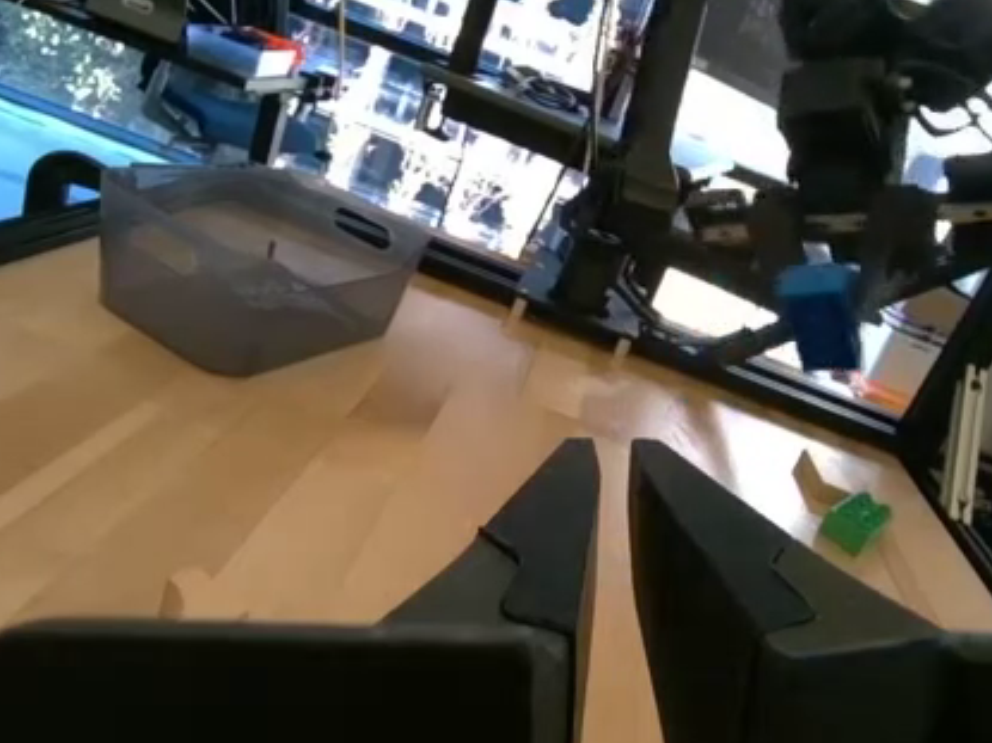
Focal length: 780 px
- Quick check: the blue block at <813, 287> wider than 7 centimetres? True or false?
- false
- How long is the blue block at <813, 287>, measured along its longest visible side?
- 5.5 centimetres
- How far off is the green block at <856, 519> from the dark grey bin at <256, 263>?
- 46.5 centimetres
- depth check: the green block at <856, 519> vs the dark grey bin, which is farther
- the green block
